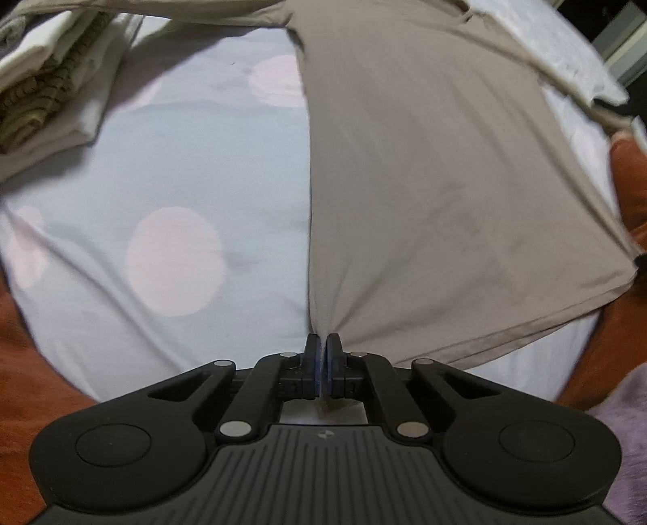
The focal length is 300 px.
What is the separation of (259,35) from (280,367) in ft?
1.036

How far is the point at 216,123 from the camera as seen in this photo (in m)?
0.207

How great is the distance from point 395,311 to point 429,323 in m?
0.026

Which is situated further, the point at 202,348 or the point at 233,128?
the point at 233,128

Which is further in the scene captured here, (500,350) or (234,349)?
(500,350)

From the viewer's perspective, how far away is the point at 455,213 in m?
0.217

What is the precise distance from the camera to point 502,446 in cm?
4.8

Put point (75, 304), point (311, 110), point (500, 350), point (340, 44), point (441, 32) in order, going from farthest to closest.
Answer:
point (441, 32)
point (340, 44)
point (311, 110)
point (500, 350)
point (75, 304)

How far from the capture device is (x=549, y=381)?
0.208m

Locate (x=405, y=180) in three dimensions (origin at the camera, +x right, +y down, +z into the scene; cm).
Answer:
(6.1, -6.8, 21.7)

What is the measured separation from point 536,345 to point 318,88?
0.295 meters

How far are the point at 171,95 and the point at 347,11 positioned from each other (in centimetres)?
24.4

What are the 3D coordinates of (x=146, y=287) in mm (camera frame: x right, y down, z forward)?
(-117, 12, 174)

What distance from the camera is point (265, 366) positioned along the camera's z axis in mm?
96

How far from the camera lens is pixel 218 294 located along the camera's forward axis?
0.593ft

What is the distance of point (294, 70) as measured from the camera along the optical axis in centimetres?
23.1

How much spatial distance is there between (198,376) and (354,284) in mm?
121

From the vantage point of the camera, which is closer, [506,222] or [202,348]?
[202,348]

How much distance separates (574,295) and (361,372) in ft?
0.851

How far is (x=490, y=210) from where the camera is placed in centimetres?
22.6

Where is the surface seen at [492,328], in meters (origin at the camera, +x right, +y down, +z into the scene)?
(0.124, 0.043, 0.196)

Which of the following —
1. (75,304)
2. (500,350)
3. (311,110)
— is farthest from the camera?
(311,110)

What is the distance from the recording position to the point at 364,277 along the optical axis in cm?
19.1
